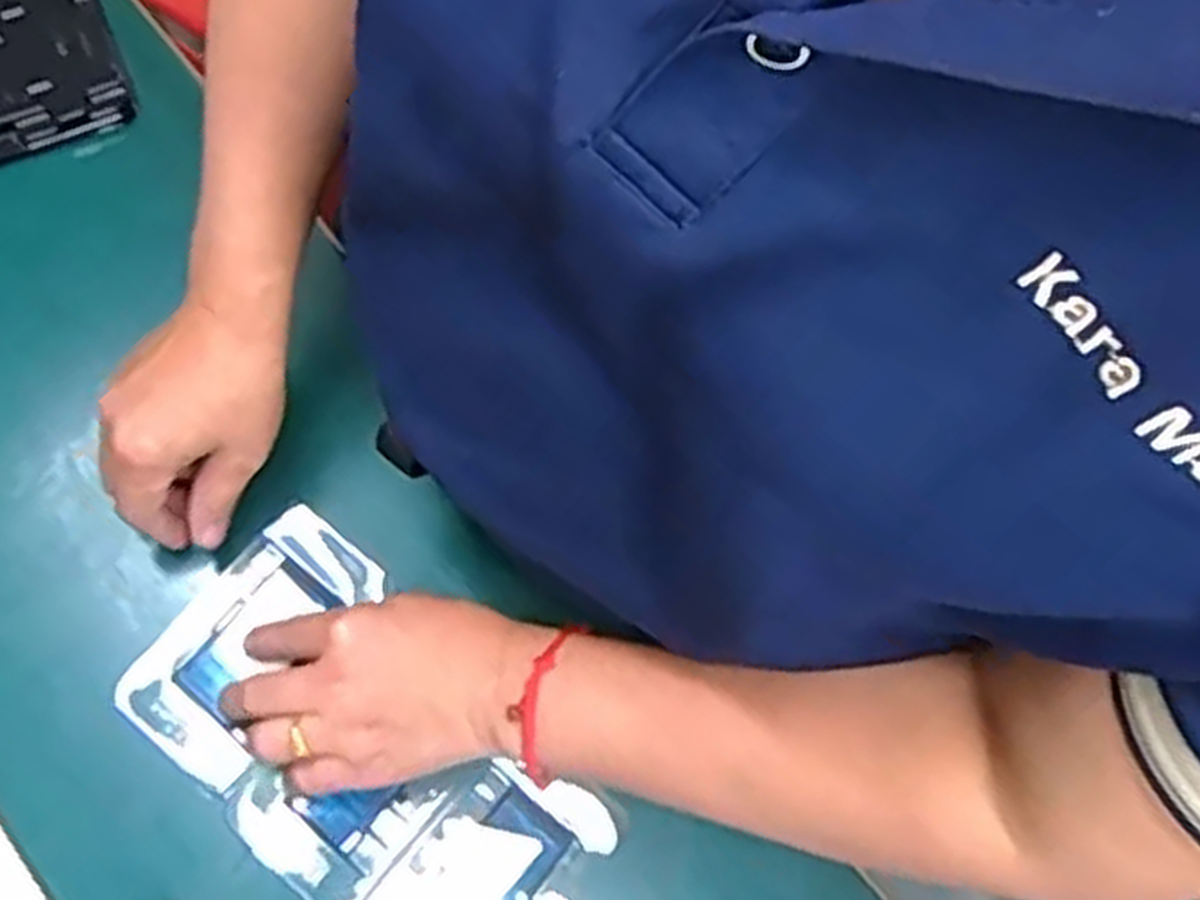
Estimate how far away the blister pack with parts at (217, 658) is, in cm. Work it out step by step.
Edge pixels: (344, 537), (161, 752)
Physical span ≈ 13.4 cm
Apparent span = √((344 - 161)² + (752 - 537)²) = 282 px
Focal length ≈ 1190 px
Distance = focal length · physical span / apparent span = 1190 · 13.4 / 282 = 56.5 cm
